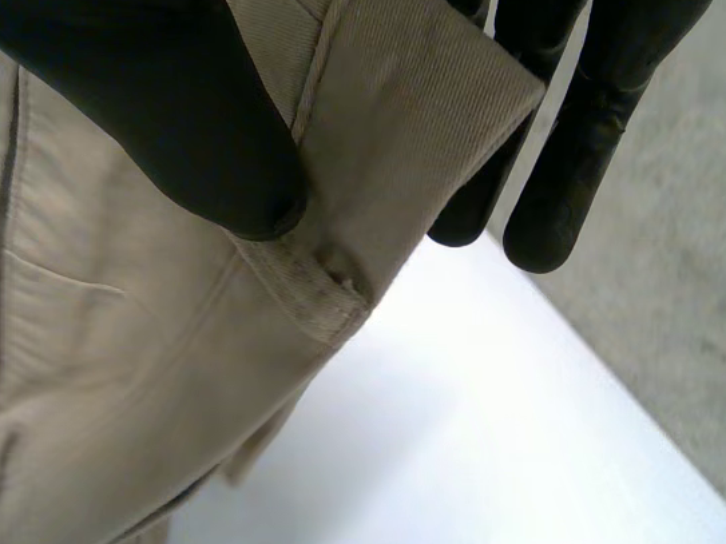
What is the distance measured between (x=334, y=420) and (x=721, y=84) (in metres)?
0.504

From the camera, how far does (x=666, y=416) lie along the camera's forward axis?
0.615 meters

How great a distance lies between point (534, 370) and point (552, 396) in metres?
0.031

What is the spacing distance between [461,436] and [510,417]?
72mm

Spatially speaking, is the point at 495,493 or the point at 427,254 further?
the point at 427,254

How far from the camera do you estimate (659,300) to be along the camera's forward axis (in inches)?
23.36

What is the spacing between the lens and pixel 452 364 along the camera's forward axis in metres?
0.475

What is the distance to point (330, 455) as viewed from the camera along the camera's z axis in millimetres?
346

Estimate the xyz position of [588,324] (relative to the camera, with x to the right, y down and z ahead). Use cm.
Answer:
(28.2, 6.5, 65.1)

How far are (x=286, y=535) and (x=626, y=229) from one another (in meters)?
0.501

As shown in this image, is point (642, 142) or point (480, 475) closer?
point (480, 475)

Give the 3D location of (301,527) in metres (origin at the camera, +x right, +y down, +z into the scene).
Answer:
(-0.035, 0.146, 0.306)

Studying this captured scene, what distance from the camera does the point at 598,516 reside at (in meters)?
0.454

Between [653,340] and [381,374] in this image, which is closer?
[381,374]

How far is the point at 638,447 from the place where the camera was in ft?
1.854

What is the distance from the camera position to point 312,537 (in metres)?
0.305

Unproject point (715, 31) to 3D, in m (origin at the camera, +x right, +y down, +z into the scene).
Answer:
(0.355, -0.242, 0.508)

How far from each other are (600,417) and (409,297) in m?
0.254

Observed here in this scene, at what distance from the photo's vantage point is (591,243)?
0.628 m

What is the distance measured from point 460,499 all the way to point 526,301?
1.031 ft

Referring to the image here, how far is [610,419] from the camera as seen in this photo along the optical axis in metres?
0.568
